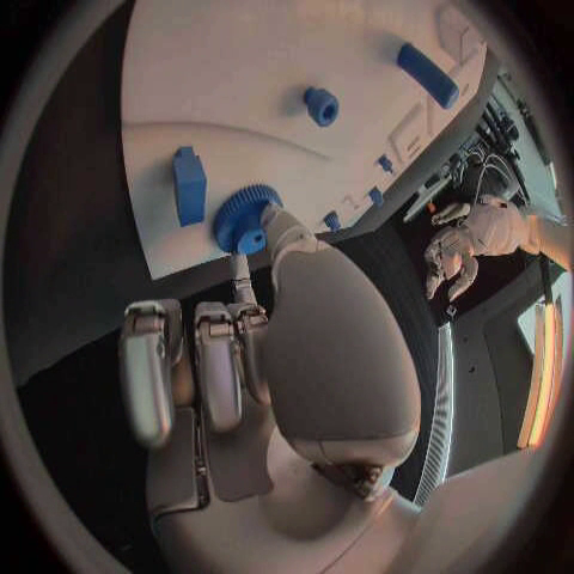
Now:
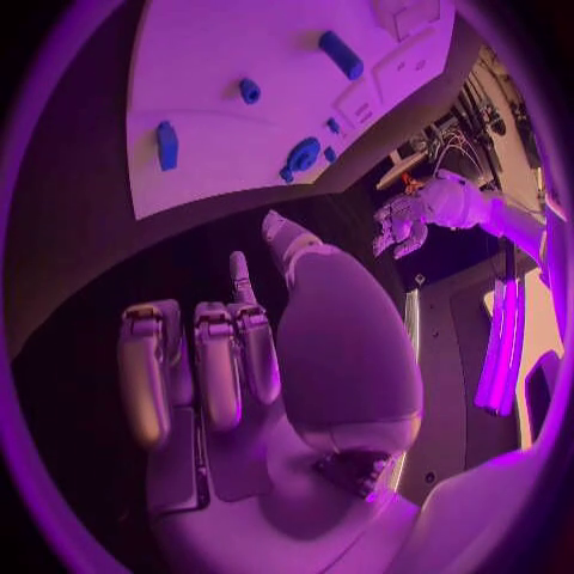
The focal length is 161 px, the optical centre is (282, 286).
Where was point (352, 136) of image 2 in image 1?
[398, 172]
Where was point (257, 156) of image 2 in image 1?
[305, 201]
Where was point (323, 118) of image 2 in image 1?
[377, 156]
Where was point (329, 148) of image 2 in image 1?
[375, 188]
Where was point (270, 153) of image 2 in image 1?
[319, 197]
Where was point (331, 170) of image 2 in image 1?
[371, 211]
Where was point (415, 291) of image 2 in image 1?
[447, 324]
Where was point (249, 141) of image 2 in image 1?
[298, 183]
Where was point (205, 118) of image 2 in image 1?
[245, 146]
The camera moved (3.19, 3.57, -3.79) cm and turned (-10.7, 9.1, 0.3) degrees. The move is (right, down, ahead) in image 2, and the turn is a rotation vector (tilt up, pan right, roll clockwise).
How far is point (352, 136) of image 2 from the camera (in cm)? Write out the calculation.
Same point in image 1: (398, 172)
Lens distortion: too large to triangulate
Depth: about 25.6 cm
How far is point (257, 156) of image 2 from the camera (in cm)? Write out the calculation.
Same point in image 1: (305, 201)
Lens distortion: too large to triangulate
Depth: about 18.6 cm
